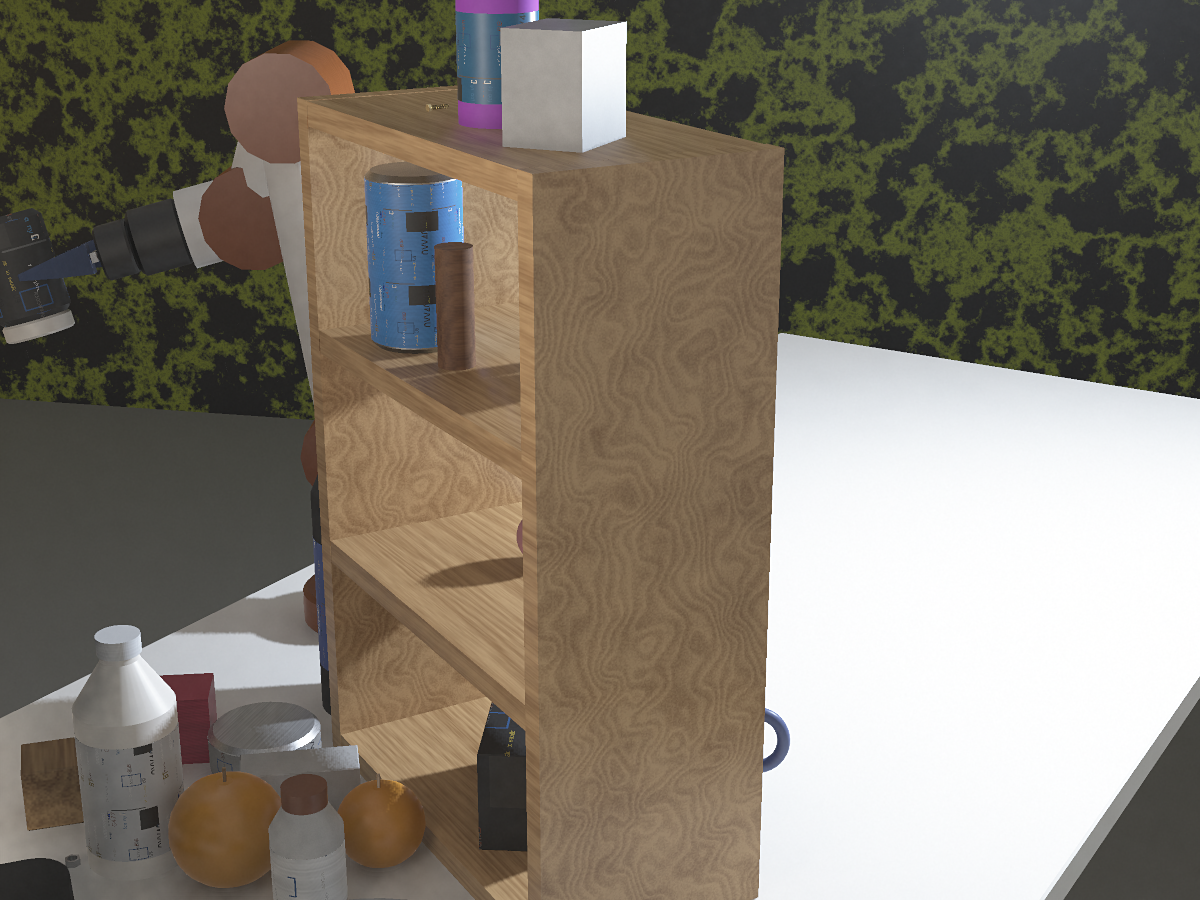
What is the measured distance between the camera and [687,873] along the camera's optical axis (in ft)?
3.773

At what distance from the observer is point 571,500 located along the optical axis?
3.340 ft

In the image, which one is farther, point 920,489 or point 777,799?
point 920,489

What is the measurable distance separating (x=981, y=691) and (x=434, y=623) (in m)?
0.533

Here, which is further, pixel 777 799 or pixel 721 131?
pixel 721 131

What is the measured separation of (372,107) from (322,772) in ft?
1.543

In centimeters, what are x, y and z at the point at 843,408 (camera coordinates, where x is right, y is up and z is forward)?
(30.6, 5.2, 221.3)

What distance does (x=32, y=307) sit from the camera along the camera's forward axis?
149.8 centimetres

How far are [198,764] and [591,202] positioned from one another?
0.626 meters

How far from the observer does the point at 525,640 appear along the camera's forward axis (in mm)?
1049

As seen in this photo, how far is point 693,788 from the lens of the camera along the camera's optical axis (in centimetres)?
113.1

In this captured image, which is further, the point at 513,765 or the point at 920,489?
the point at 920,489

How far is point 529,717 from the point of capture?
106.2 cm

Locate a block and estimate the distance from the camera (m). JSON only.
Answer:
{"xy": [563, 84], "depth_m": 1.003}

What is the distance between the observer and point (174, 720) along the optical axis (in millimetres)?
1203

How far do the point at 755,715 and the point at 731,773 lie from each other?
0.041 metres

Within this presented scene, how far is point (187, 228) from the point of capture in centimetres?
150.9

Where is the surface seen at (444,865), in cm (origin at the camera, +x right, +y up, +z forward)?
(-10.8, -29.0, 122.6)

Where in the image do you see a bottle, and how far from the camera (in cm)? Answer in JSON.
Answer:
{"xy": [307, 843], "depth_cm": 112.4}
